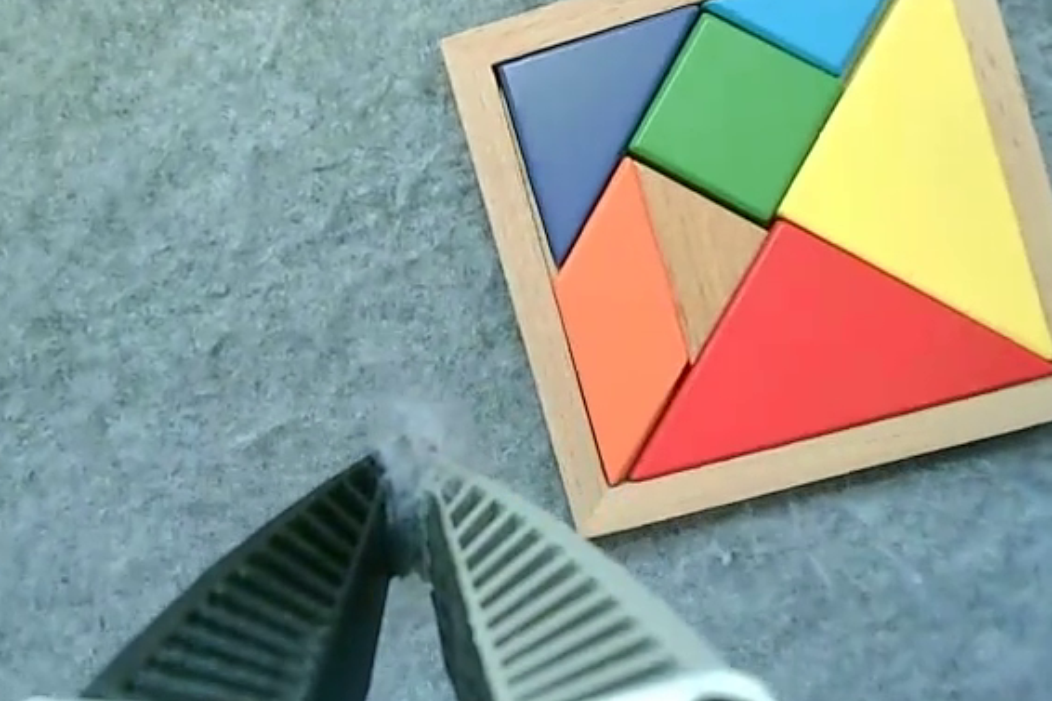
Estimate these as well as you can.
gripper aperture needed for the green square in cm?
3.5 cm

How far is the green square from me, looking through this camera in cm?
18.6 cm

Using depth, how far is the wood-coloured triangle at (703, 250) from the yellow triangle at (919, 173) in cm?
4.8 cm

